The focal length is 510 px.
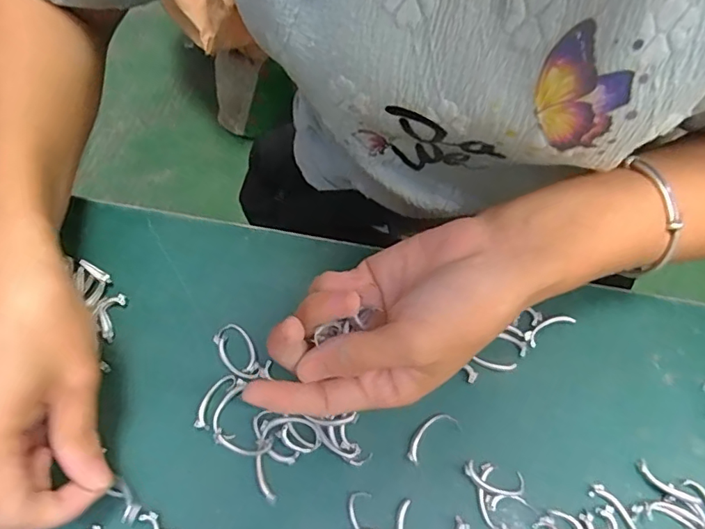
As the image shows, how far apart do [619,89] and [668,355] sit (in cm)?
16.4

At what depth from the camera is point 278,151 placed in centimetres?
59.5

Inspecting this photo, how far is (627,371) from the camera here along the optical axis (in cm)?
28.5

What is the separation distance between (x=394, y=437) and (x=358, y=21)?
0.201 m

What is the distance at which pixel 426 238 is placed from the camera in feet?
0.806

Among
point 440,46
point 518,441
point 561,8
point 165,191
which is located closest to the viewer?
point 561,8

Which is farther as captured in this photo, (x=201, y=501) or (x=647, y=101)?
(x=201, y=501)

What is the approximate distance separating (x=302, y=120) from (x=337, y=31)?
0.224 metres

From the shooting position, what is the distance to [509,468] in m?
0.266

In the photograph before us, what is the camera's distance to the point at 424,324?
0.698 ft

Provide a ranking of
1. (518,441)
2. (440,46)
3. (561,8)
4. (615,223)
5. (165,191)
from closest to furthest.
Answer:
(561,8)
(440,46)
(615,223)
(518,441)
(165,191)

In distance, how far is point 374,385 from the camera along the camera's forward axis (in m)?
0.234

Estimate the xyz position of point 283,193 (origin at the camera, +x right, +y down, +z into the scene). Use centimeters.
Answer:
(-7.3, -7.5, 54.2)

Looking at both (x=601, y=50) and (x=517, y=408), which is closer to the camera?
(x=601, y=50)

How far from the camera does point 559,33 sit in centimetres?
20.0

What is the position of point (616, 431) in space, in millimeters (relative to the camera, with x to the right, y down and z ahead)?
(141, 89, 273)

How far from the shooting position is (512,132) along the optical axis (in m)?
0.231

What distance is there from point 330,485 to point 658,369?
0.629 feet

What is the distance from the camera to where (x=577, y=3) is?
0.192 m

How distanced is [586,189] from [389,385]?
13.6 centimetres

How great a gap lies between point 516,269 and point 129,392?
20.8cm

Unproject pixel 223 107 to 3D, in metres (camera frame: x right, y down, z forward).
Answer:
(-0.300, -0.365, 1.192)

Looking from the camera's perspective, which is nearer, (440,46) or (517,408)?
(440,46)
